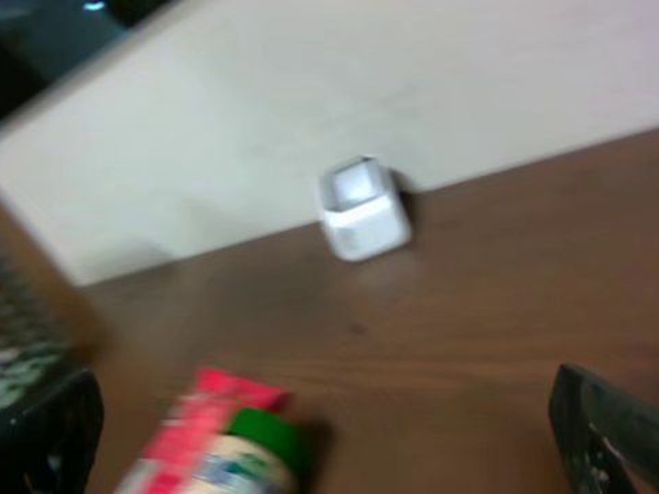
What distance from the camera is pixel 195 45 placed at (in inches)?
23.94

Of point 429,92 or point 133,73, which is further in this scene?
point 133,73

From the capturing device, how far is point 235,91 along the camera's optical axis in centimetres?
63.0

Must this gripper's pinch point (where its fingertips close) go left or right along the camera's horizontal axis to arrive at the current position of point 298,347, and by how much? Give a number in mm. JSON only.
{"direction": "left", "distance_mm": 30}

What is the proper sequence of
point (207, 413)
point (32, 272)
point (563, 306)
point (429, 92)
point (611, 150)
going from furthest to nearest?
point (32, 272) > point (429, 92) > point (611, 150) > point (207, 413) > point (563, 306)

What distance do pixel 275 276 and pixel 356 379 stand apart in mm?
261

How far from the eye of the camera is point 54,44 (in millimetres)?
677

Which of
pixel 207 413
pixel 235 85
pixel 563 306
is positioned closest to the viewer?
pixel 563 306

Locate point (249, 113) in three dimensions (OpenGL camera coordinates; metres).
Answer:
(-0.117, 0.195, -0.644)

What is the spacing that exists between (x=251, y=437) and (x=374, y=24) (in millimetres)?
467

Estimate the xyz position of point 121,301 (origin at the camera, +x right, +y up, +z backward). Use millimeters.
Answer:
(-390, -101, -823)

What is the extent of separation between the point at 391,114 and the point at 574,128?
0.216m

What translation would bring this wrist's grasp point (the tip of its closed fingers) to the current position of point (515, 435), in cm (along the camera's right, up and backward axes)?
(11.9, -8.4, -18.6)

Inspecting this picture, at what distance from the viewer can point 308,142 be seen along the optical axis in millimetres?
642

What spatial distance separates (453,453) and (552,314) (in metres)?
0.133

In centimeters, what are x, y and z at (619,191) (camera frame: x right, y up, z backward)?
(27.6, 5.3, -42.6)

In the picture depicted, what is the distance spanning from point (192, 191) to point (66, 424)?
72.0 cm

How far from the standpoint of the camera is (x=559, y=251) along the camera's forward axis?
396 millimetres

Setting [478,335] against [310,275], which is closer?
[478,335]

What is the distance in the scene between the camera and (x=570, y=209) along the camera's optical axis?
17.19 inches

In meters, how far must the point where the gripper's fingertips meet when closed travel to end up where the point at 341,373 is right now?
0.313

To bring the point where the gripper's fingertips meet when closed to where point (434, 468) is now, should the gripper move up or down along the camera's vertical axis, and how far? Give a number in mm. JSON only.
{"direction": "down", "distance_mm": 108}

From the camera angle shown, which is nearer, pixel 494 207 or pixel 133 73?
pixel 494 207

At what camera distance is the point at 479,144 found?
569mm

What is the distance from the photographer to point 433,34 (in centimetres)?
51.7

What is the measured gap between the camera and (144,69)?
65.1 cm

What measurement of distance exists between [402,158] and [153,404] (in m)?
0.438
